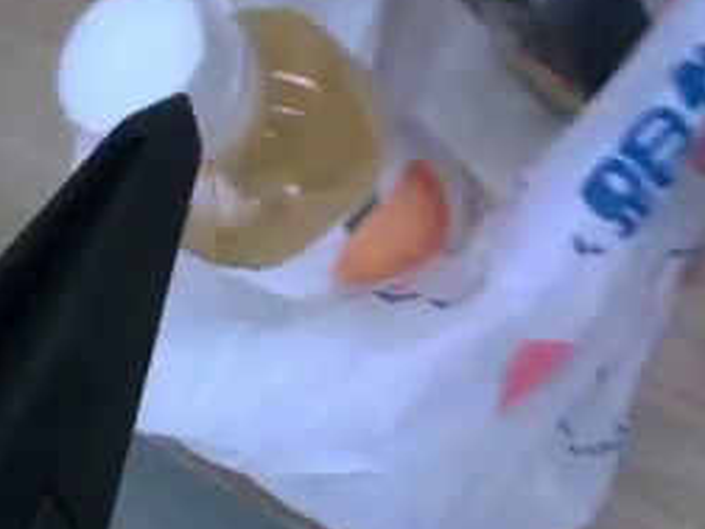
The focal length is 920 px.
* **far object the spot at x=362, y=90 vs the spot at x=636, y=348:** the spot at x=636, y=348
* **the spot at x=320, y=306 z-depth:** 25.5 centimeters
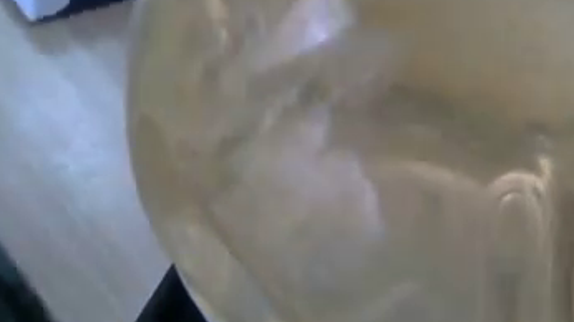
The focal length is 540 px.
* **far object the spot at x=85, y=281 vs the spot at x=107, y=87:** the spot at x=107, y=87
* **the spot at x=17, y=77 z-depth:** 47.9 centimeters
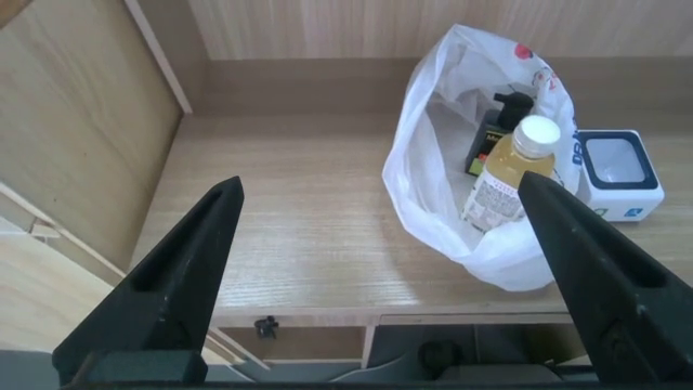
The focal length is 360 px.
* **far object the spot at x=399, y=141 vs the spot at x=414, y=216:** the spot at x=399, y=141
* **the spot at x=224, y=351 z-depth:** 90.1 centimeters
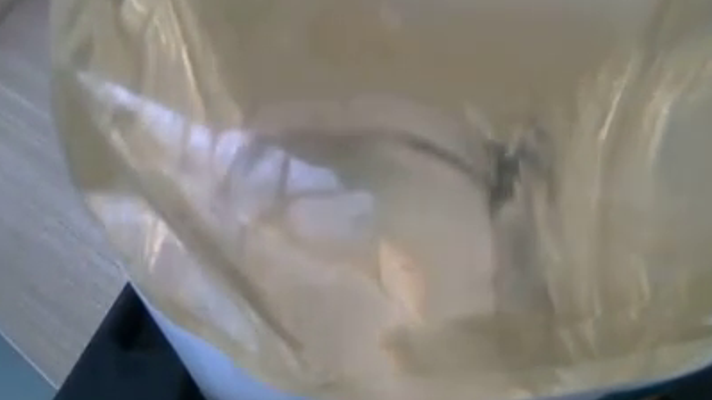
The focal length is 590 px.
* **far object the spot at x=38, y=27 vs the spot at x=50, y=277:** the spot at x=38, y=27
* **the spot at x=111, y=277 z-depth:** 35.7 centimeters
